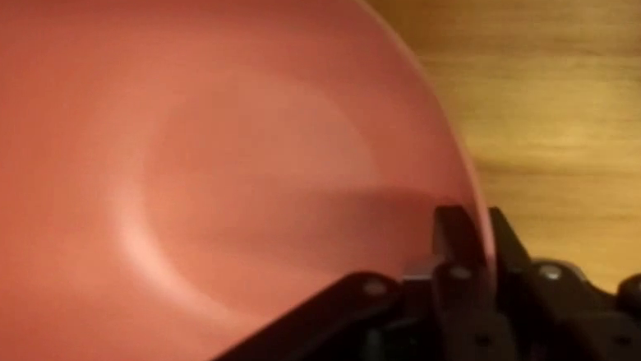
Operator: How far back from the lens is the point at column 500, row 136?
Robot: ~0.239 m
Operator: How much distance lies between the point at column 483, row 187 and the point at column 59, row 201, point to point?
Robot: ~0.161 m
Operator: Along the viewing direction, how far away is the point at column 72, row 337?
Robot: ~0.214 m
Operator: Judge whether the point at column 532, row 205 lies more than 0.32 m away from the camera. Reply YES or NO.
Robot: NO
